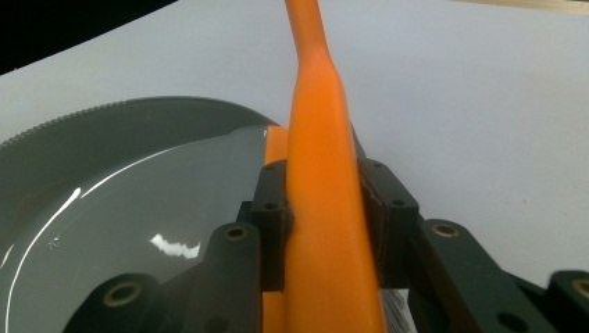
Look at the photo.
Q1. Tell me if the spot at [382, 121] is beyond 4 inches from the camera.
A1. yes

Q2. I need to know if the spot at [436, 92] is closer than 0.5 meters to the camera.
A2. yes

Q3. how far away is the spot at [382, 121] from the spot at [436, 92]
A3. 53 millimeters

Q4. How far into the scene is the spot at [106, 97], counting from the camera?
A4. 267 millimeters

